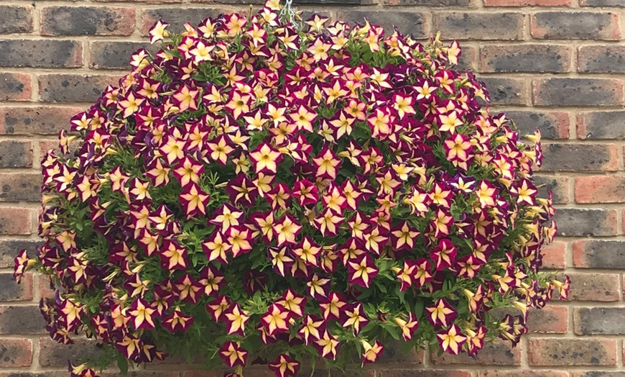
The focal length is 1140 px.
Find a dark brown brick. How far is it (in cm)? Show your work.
Location: (87, 21)
Edge pixels: (41, 21), (133, 21)
Apparent size = 133 − 41 = 92 px
True size ≈ 21.5 cm
Depth = focal length × true size ÷ apparent size = 1140 × 21.5 ÷ 92 = 266.4 cm
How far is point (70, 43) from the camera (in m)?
2.646
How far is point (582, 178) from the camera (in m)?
2.672
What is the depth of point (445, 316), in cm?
208.4
